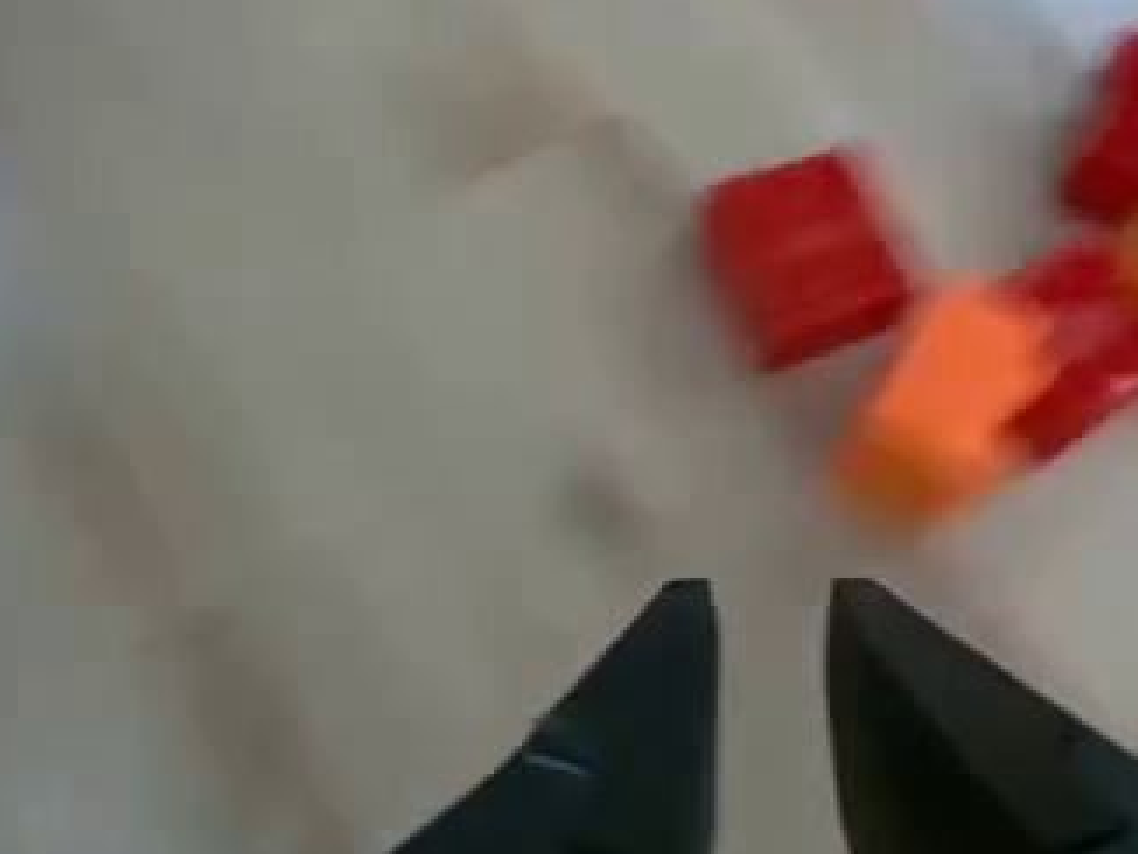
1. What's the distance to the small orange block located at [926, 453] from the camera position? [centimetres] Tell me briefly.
The depth of the small orange block located at [926, 453] is 17.9 centimetres.
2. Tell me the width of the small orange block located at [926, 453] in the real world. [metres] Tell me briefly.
The breadth of the small orange block located at [926, 453] is about 0.025 metres.
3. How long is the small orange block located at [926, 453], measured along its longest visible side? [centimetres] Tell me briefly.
Physically, the small orange block located at [926, 453] is about 4.3 centimetres in length.
